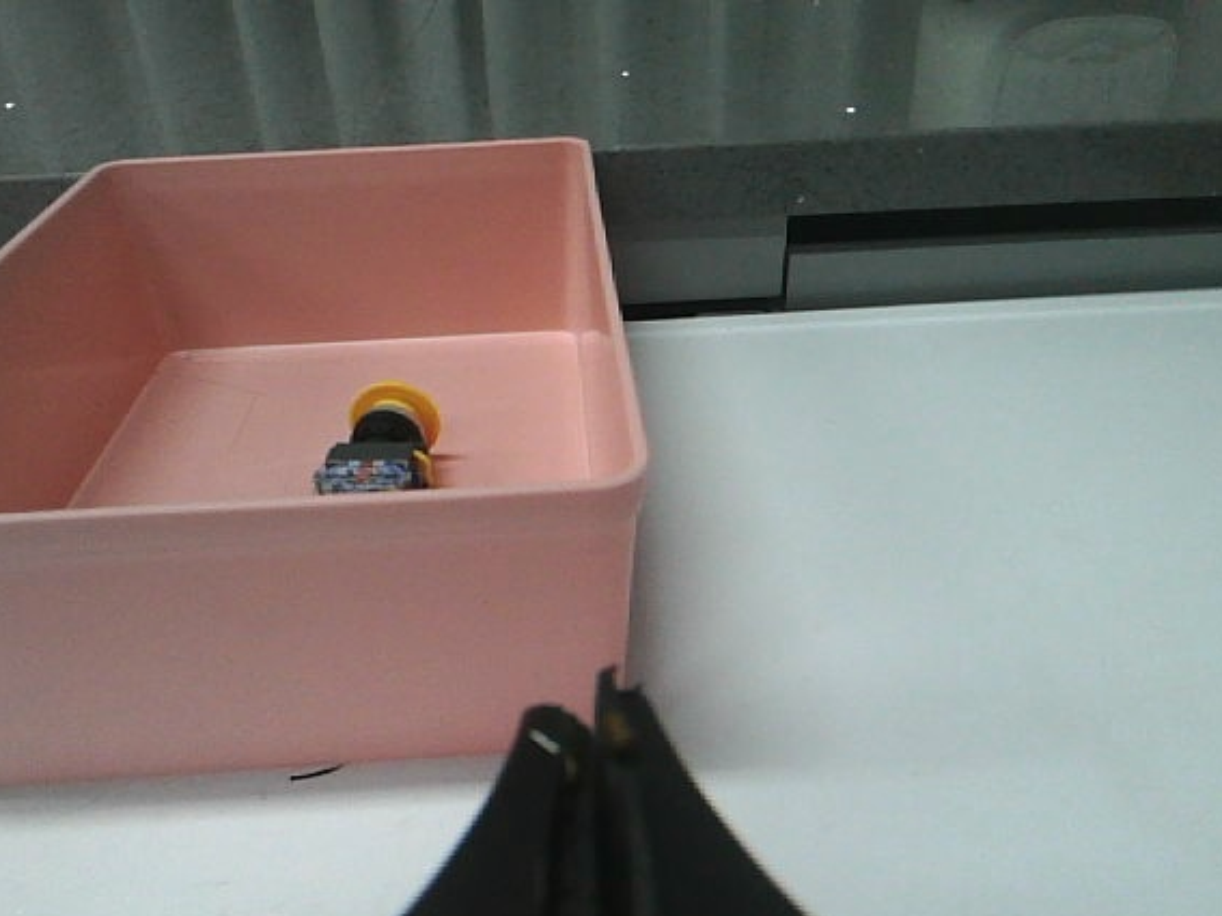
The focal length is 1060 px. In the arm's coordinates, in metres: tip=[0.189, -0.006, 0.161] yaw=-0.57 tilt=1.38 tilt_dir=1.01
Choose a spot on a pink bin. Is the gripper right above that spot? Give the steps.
Pink bin: pixel (130, 591)
Where the gripper would land: below the image
Error right in the image ≈ -0.124 m
Error up in the image ≈ 0.139 m
Image right, in the arm's axes = (cos(yaw), sin(yaw)) = (cos(-0.57), sin(-0.57)) = (0.842, -0.540)
Image up, in the arm's axes = (-sin(yaw), cos(yaw)) = (0.540, 0.842)
Move = error right * image right + error up * image up = -0.124 * (0.842, -0.540) + 0.139 * (0.540, 0.842) = (-0.029, 0.184) m
Target = tip + move = (0.189, -0.006) + (-0.029, 0.184) = (0.160, 0.178) m
Distance to move = sqrt((-0.029)^2 + 0.184^2) = 0.186 m
Lined up (within 0.02 m)? 0.186 >= 0.02, so no
